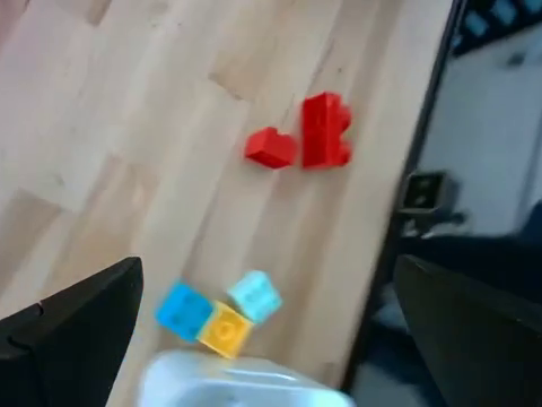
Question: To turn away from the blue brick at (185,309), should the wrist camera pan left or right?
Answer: right

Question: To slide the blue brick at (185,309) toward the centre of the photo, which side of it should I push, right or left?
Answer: left

